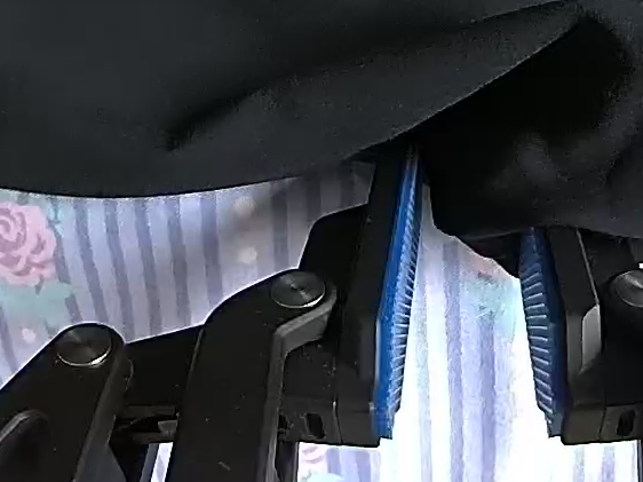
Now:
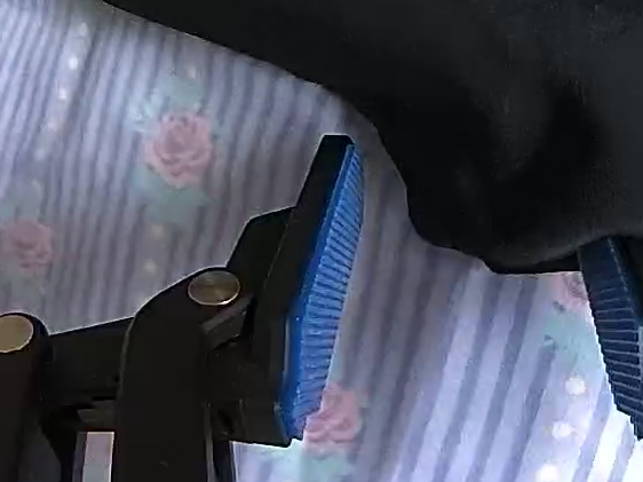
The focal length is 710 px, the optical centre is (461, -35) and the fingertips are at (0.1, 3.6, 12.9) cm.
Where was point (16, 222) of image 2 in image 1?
out of view
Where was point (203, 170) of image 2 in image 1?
[53, 262]
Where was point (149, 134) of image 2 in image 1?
out of view
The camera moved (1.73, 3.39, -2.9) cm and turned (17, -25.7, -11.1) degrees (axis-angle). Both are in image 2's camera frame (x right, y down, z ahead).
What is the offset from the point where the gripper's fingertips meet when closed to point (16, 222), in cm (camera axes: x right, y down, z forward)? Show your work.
Same point in image 1: out of view, so can't triangulate
Depth by eye ≈ 16.1 cm
Right of the camera ≈ -12.5 cm
Down from the camera ≈ 7.2 cm
Offset = (right, down, depth) − fingertips = (-12.5, 7.2, 16.1) − (0.1, 3.6, 12.9) = (-12.6, 3.6, 3.2) cm
Between the fingers? no
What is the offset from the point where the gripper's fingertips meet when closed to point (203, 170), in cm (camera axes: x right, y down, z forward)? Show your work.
Same point in image 1: (53, 262)
Lens distortion: large, but it has little effect on this depth
Corrected for the turn = (53, 262) rotated by (-17, 25.7, 11.1) degrees = (311, 416)
Disparity in y = 416 − 170 = 246 px
Pixels from centre = 416 − (-35) = 451 px
Depth = (focal length × move down − pixels from centre × move ahead) ÷ disparity = (710 × 3.39 − 451 × (-2.9)) ÷ 246 = (2406.9 − (-1307.9)) ÷ 246 = 3714.8 ÷ 246 = 15.1 cm
Right of the camera ≈ -5.9 cm
Down from the camera ≈ 4.7 cm
Offset = (right, down, depth) − fingertips = (-5.9, 4.7, 15.1) − (0.1, 3.6, 12.9) = (-6.0, 1.1, 2.2) cm
Between the fingers? no
